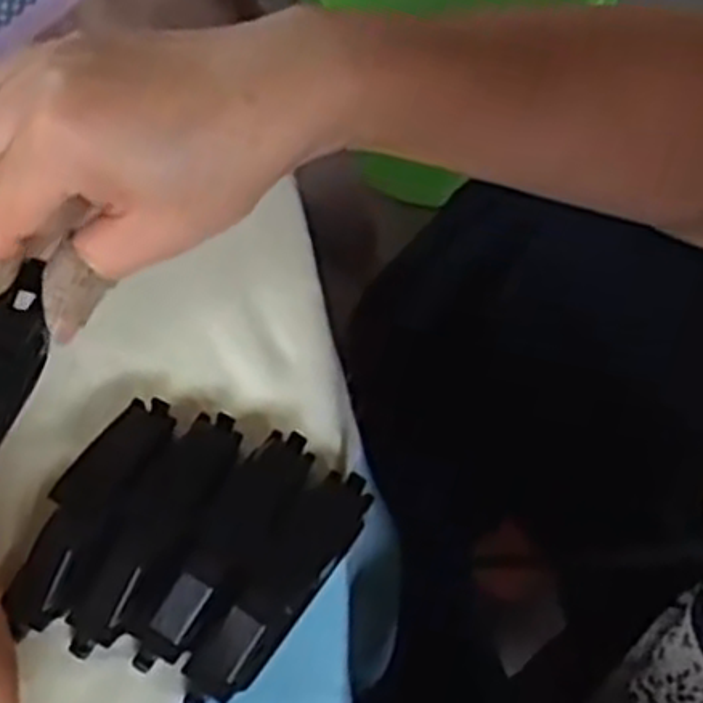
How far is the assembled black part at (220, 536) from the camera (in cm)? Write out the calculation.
Edges: (299, 435), (140, 670)
Physical size: about 8.3 cm
Apparent size = sqrt((299 - 140)^2 + (670 - 435)^2) = 284 px
Focal length: about 1070 px
Distance = focal length * physical size / apparent size = 1070 * 8.3 / 284 = 31.3 cm
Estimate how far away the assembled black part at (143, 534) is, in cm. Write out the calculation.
Edges: (223, 415), (72, 651)
Physical size: about 8.3 cm
Apparent size = sqrt((223 - 72)^2 + (651 - 415)^2) = 280 px
Distance = focal length * physical size / apparent size = 1070 * 8.3 / 280 = 31.7 cm
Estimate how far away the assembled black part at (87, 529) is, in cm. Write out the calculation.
Edges: (156, 398), (12, 632)
Physical size: about 8.2 cm
Apparent size = sqrt((156 - 12)^2 + (632 - 398)^2) = 275 px
Distance = focal length * physical size / apparent size = 1070 * 8.2 / 275 = 31.9 cm
